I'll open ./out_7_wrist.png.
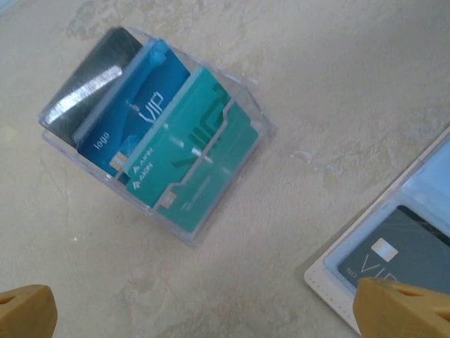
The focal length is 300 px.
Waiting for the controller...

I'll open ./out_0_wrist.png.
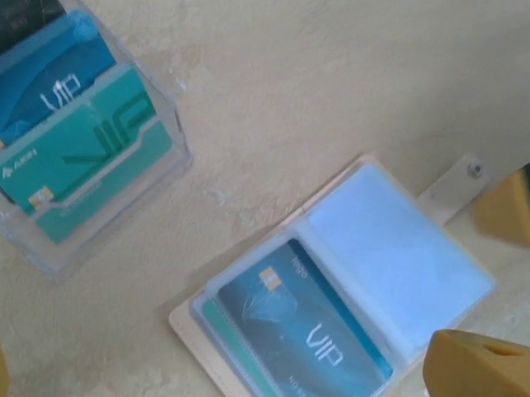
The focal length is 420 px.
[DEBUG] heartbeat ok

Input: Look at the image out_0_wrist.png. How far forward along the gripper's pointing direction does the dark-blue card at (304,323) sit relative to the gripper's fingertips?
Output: Around 9.9 centimetres to go.
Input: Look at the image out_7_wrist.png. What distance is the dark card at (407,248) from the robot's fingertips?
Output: Distance is 13.5 centimetres.
